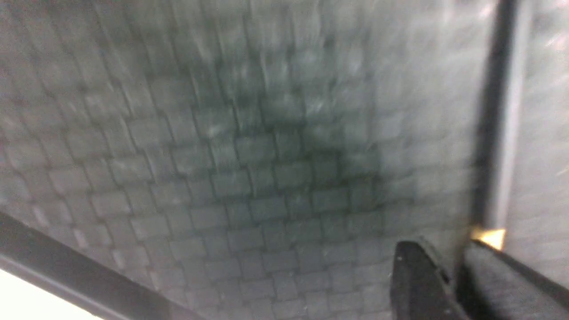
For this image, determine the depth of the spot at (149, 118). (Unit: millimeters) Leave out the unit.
124

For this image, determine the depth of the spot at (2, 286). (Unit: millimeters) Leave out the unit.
138

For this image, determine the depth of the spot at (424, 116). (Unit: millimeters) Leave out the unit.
122

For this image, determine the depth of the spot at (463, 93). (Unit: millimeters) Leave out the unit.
119

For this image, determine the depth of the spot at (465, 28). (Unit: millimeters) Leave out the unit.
112

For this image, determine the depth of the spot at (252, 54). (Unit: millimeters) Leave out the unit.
116

